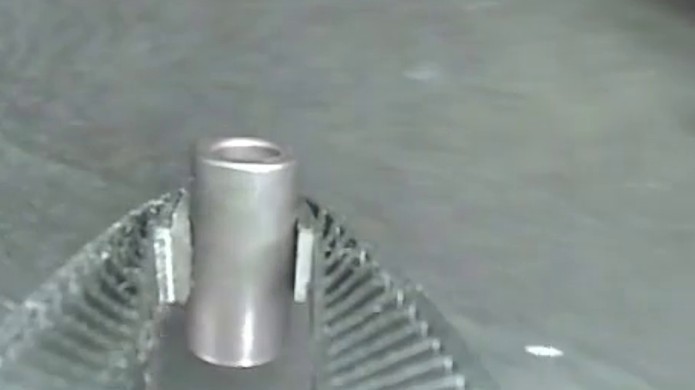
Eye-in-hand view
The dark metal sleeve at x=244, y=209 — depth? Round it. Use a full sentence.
From where the picture was taken, the dark metal sleeve at x=244, y=209 is about 12 centimeters away.

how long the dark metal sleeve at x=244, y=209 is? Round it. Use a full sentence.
The actual length of the dark metal sleeve at x=244, y=209 is close to 4 centimeters.

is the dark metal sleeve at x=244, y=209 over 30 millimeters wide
Nope

